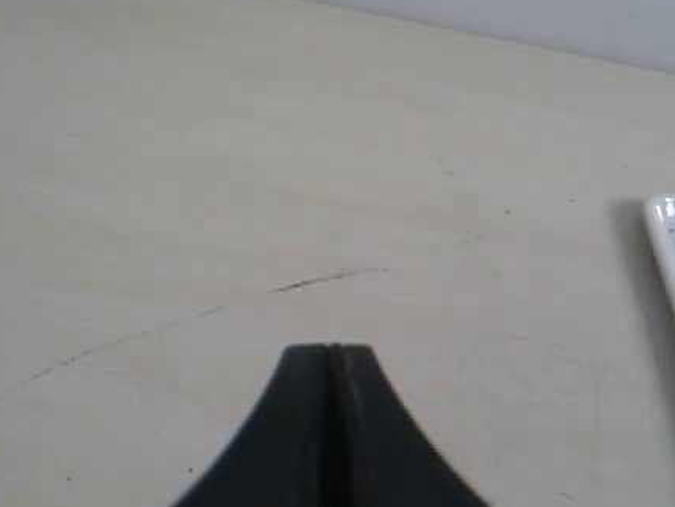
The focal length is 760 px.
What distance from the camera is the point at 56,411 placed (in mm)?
308

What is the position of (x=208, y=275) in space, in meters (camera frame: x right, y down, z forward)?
(-0.064, 0.011, 0.379)

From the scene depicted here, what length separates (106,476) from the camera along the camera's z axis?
0.956 feet

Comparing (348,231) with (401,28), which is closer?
(348,231)

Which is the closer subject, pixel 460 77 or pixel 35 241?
pixel 35 241

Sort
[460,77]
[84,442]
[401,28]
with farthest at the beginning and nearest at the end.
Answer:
1. [401,28]
2. [460,77]
3. [84,442]

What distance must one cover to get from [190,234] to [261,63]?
0.670 feet

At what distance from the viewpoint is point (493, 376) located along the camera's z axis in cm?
36.3

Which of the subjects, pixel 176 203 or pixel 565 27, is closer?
pixel 176 203

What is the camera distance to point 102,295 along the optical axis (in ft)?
1.171

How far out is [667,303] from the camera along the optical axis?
426 millimetres

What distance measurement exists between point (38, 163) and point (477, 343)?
0.256 m

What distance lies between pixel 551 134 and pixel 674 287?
161 mm

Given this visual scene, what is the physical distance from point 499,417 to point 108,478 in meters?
0.166

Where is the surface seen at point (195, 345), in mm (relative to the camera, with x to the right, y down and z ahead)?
(-63, 41, 345)

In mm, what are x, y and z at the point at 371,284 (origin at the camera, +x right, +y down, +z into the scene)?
(18, 16, 396)

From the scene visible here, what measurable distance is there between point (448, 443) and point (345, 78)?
31.4 cm

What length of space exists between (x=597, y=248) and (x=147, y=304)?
0.259m

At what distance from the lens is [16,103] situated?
0.461m

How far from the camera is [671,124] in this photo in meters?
0.594

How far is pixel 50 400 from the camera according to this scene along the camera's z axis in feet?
1.021

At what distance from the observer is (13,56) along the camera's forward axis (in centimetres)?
50.1

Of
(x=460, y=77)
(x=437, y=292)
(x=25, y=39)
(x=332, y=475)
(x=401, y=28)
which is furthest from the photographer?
(x=401, y=28)
